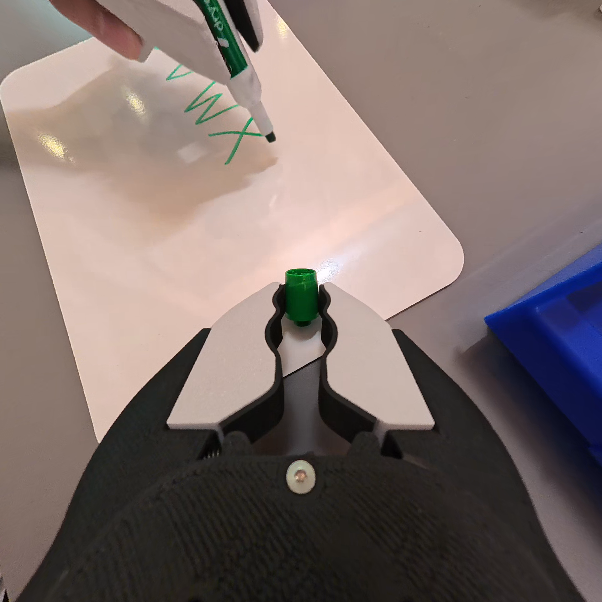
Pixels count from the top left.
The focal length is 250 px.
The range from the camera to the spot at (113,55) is 209mm.
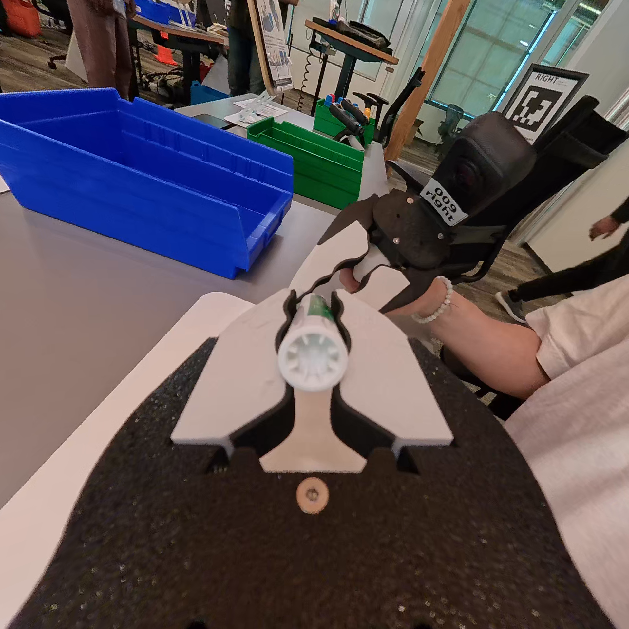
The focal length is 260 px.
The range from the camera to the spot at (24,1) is 3083mm.
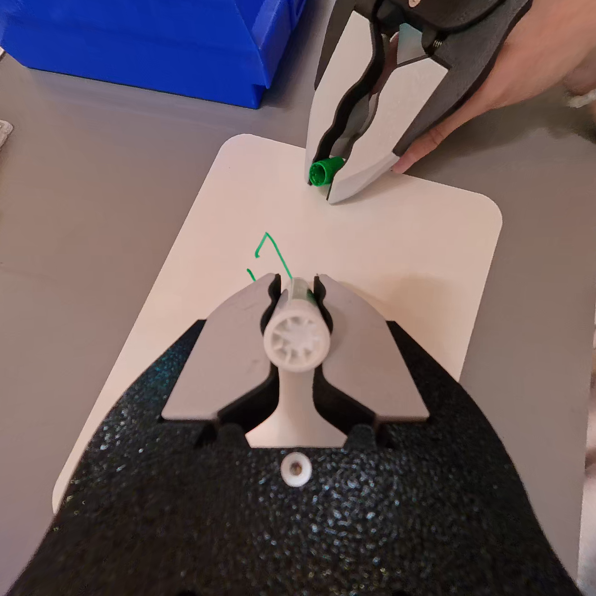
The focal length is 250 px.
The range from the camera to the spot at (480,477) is 51mm.
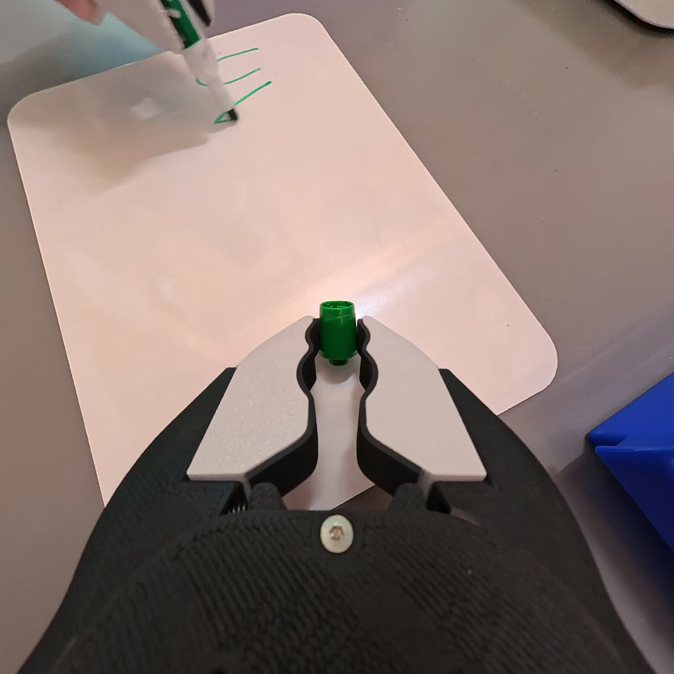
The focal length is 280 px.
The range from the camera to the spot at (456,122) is 193mm.
